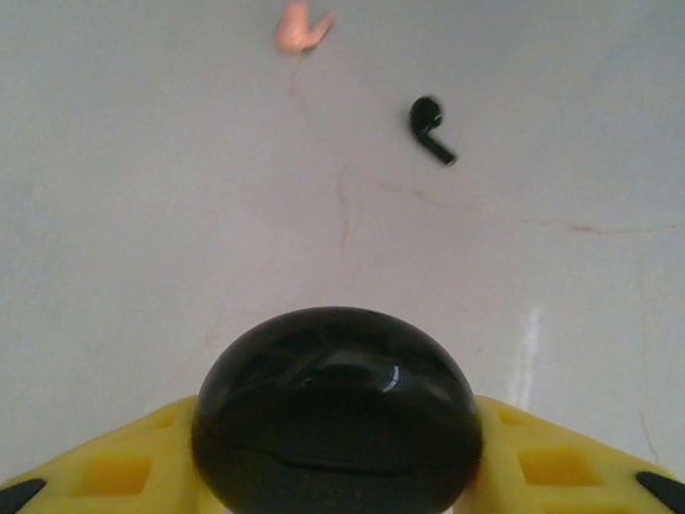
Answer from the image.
Q1. Work out whether the spot at (258, 377) or the spot at (593, 287) is the more distant one.
A) the spot at (258, 377)
B) the spot at (593, 287)
A1. B) the spot at (593, 287)

Q2. Checking: how far is the glossy black round plastic disc at pixel (337, 375) from my camera right now?
A) 1.7 centimeters
B) 6.5 centimeters
C) 0.8 centimeters
D) 3.3 centimeters
A2. B) 6.5 centimeters

Q3. How much greater is the camera distance to the spot at (148, 122) than to the spot at (6, 258)?
A) 2.8 centimeters
B) 0.4 centimeters
C) 1.5 centimeters
D) 0.8 centimeters
A3. A) 2.8 centimeters

Q4. The spot at (454, 300) vs the spot at (176, 463), which is nearer the lens?
A) the spot at (176, 463)
B) the spot at (454, 300)
A4. A) the spot at (176, 463)

Q5. Calculate the distance from the spot at (593, 287) to the glossy black round plastic disc at pixel (337, 375).
A) 7.8 centimeters
B) 11.6 centimeters
C) 17.1 centimeters
D) 5.3 centimeters
A5. C) 17.1 centimeters

